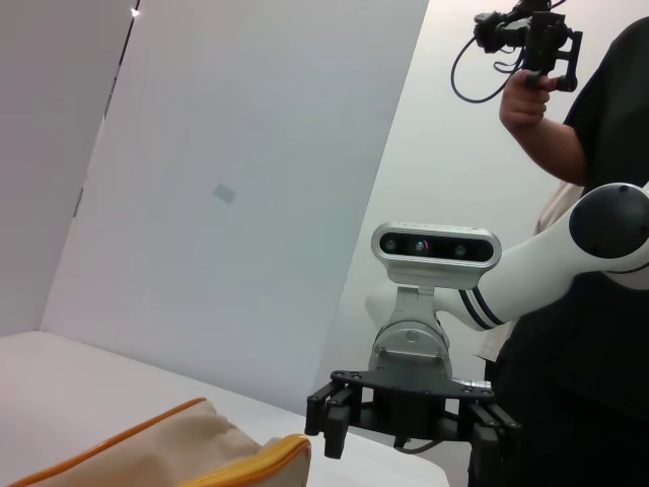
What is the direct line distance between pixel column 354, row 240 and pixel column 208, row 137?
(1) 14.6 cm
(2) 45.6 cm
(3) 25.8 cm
3
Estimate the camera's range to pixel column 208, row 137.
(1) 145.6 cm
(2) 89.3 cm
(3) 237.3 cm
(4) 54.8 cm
2
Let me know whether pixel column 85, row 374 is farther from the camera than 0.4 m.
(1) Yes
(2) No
1
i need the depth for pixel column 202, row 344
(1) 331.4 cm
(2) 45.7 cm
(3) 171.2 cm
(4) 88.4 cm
4
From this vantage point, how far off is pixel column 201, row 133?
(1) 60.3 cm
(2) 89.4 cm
2
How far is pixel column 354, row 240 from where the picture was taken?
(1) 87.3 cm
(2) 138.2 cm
1
